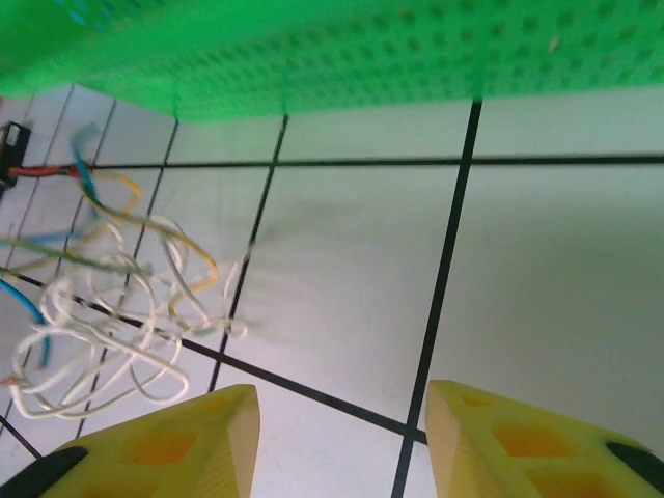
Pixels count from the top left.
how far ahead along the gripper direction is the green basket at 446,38 57 millimeters
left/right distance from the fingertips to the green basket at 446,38 29 millimeters to the right
